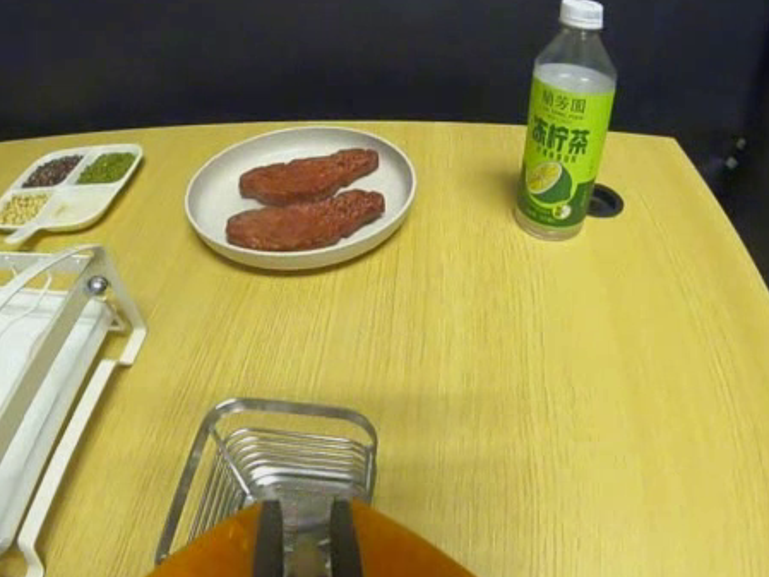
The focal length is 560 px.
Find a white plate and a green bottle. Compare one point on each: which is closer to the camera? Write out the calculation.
White plate: at (302, 141), depth ≈ 52.8 cm
Green bottle: at (576, 77), depth ≈ 32.0 cm
Depths: 32.0 < 52.8
Closer: green bottle
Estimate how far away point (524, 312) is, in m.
0.36
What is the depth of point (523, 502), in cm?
26.4
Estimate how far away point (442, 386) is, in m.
0.33
